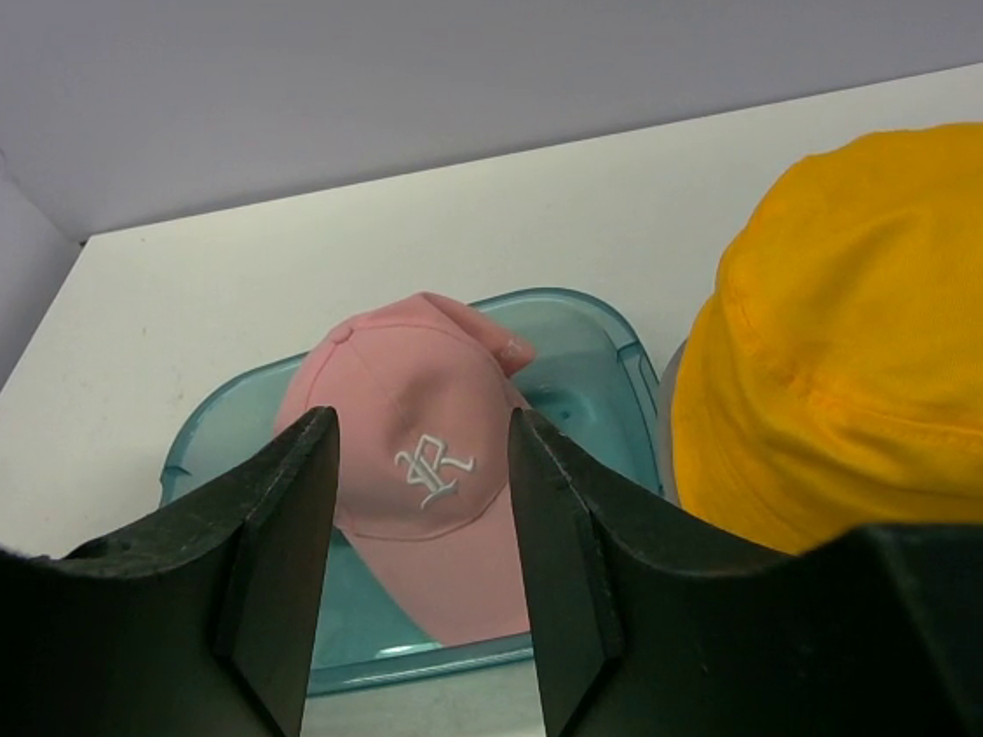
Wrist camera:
1. With zero at the image's left edge, would a horizontal ruler reading at the yellow hat at (828, 406) exceed one at the pale pink hat at (413, 371)?
yes
2. Swinging the camera left or right would put the yellow hat at (828, 406) closer to the centre of view. Which is it?
right
3. If the camera moved only as far as the yellow hat at (828, 406) is away, would it still fall short of the pale pink hat at (413, 371)?
yes
